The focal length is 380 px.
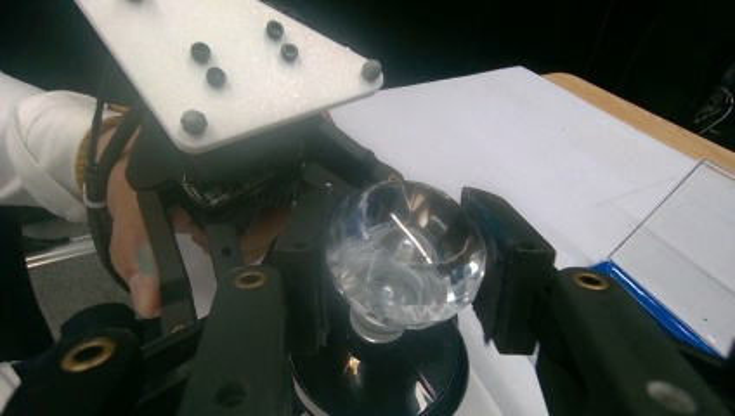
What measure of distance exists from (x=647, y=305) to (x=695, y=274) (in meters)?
0.08

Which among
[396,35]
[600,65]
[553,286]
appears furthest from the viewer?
[600,65]

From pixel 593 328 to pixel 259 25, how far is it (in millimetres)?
104

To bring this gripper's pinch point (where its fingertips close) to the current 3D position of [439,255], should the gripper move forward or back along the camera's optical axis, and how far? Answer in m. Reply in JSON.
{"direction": "back", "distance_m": 0.030}

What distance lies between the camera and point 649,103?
1.26 m

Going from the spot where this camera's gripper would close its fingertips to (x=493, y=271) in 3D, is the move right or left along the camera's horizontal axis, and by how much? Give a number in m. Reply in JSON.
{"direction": "right", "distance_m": 0.019}

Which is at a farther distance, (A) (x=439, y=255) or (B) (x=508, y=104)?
(B) (x=508, y=104)

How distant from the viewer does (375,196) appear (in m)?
0.09

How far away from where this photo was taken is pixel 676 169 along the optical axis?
1.221 feet

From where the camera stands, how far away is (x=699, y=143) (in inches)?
17.47

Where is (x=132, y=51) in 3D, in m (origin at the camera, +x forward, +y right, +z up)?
(0.092, -0.057, 0.038)

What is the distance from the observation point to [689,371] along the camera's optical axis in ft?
0.16

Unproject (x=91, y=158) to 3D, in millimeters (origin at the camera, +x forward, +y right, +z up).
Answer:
(178, -132, 23)

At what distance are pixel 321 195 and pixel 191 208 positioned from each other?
6.6 centimetres

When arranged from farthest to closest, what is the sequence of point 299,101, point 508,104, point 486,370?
point 508,104 → point 486,370 → point 299,101

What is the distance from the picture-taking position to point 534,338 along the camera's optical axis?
3.14 inches

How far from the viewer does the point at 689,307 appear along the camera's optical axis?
0.25 meters

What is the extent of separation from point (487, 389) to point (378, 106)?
0.33 m

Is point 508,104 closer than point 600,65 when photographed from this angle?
Yes

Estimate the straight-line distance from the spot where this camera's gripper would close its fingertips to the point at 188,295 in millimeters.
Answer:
71

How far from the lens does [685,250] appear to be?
0.29 meters

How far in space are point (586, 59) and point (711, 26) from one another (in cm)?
31.5

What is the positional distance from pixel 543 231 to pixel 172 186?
27.0 centimetres

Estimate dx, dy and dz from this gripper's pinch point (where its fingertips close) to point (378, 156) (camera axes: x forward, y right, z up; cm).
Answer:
(26.1, 0.3, 5.7)

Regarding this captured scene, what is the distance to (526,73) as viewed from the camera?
0.54m

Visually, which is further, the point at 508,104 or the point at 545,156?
the point at 508,104

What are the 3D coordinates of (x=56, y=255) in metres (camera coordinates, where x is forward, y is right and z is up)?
(1.051, -0.873, -0.135)
